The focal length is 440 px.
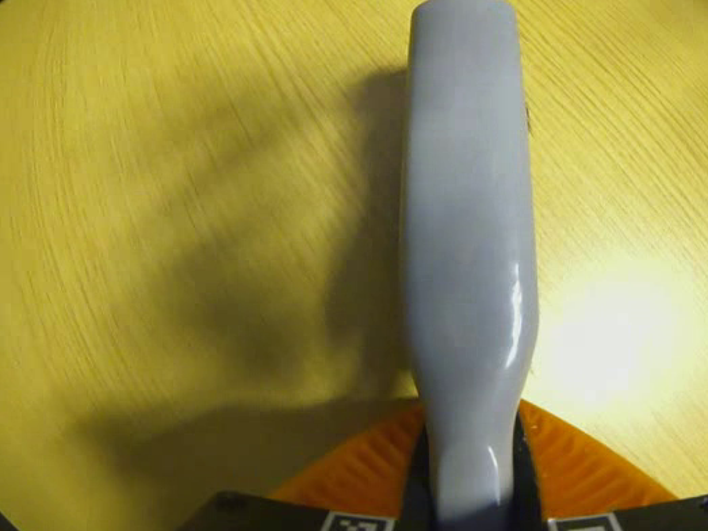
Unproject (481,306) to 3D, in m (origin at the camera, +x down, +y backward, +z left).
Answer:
(0.012, -0.104, -0.031)

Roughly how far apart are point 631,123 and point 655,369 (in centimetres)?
13.8

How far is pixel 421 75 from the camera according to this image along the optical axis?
11.5cm

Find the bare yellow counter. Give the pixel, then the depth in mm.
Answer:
[152, 165], 191 mm

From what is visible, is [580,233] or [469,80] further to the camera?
[580,233]

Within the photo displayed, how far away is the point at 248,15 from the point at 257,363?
0.664 ft

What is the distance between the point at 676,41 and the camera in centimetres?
17.4

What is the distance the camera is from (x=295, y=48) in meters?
0.194

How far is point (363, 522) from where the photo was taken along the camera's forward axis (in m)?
0.081

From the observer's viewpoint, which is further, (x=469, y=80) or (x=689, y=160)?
(x=689, y=160)

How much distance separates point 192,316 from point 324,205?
79 millimetres

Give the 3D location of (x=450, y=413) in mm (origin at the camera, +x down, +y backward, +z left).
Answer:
(45, -106, -23)

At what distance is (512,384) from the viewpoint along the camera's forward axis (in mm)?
103

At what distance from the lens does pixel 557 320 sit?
0.537 feet

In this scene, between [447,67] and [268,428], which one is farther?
[268,428]

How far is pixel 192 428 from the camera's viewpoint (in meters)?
0.173

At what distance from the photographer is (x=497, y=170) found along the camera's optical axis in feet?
0.347

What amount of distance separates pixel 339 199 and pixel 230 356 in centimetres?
8.7

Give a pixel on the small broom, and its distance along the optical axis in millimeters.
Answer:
[467, 233], 106 millimeters
